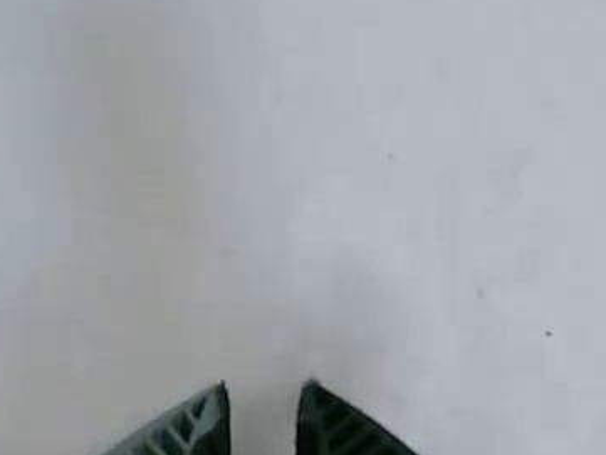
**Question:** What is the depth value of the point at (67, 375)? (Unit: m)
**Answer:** 0.170

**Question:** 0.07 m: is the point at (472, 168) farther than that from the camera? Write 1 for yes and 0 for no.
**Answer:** 1

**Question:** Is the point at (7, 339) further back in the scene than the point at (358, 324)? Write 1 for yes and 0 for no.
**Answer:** 1

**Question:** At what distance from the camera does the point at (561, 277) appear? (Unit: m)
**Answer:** 0.145

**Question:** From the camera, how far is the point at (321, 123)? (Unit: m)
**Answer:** 0.168

